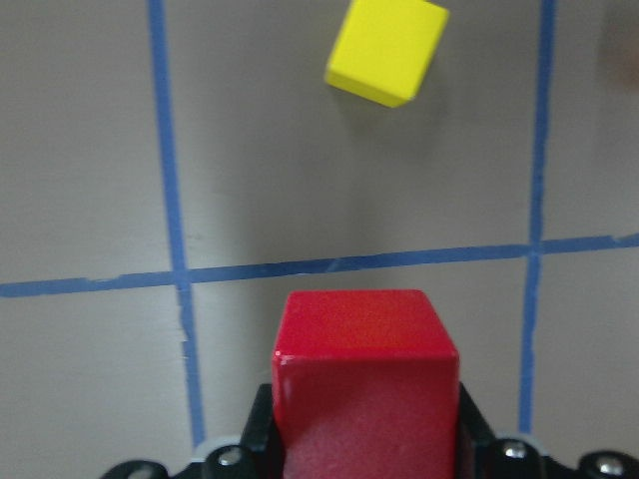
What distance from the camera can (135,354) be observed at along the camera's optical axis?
326mm

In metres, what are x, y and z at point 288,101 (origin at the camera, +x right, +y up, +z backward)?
(-0.022, 0.090, -0.298)

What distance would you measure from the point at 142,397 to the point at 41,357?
0.075 metres

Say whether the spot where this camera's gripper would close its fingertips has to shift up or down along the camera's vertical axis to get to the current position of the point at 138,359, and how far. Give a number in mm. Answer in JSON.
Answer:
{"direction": "down", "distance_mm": 26}

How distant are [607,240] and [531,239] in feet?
0.177

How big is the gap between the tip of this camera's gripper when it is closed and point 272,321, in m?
0.171

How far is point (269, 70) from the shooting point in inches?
11.58

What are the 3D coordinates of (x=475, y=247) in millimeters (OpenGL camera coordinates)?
(106, -5, -319)

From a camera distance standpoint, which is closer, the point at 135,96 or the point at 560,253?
the point at 135,96

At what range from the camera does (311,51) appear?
293 millimetres

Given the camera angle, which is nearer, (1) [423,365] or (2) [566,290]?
(1) [423,365]

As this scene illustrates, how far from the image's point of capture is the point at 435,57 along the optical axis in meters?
0.296

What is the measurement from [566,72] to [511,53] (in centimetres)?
3.9

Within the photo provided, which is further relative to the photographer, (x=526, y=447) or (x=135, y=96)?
(x=135, y=96)

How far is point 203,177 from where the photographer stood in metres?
0.305

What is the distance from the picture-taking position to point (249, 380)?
33.2cm

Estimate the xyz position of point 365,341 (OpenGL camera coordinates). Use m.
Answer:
(0.012, -0.028, -0.130)

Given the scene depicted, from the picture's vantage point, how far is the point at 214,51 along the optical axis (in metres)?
0.291

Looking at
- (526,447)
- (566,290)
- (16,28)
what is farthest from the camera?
(566,290)

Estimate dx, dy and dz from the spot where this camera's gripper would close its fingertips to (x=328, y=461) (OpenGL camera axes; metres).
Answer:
(-0.010, -0.005, 0.029)

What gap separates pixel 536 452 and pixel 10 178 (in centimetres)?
33.1

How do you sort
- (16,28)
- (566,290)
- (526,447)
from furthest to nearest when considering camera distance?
(566,290)
(16,28)
(526,447)

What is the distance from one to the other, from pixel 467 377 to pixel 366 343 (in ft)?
0.780

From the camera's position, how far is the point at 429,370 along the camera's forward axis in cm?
12.4

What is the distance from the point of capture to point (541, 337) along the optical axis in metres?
0.333

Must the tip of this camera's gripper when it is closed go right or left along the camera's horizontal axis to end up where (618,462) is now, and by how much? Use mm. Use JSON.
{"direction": "right", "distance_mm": 52}

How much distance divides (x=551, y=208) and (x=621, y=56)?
10.6 cm
